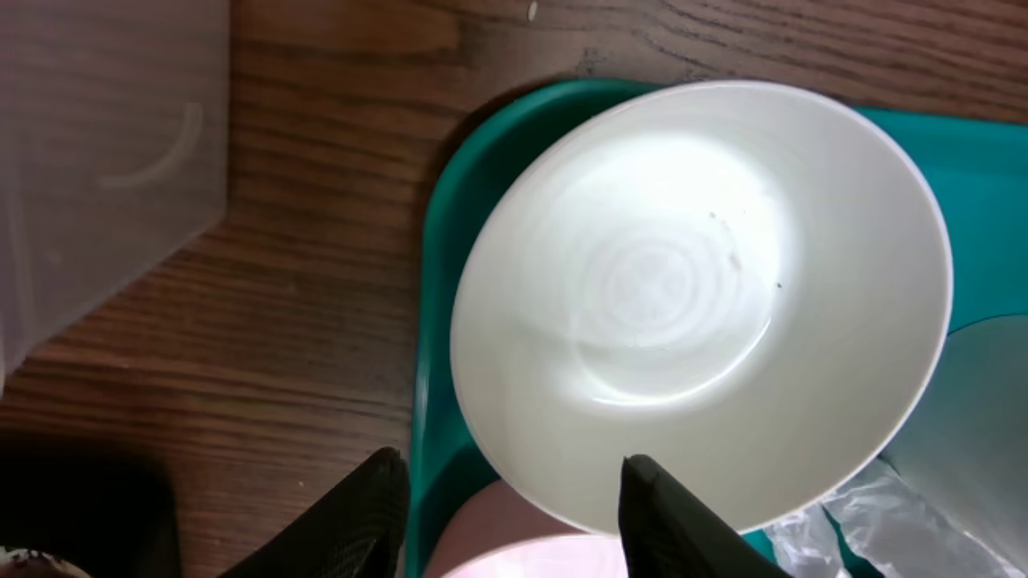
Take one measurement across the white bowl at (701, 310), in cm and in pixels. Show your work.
True size ≈ 12.2 cm
Edges: (454, 310), (949, 303)
Size in pixels = √((949 - 454)² + (310 - 303)²) = 495 px
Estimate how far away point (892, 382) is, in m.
0.137
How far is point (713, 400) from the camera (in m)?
0.168
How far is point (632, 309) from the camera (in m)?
0.162
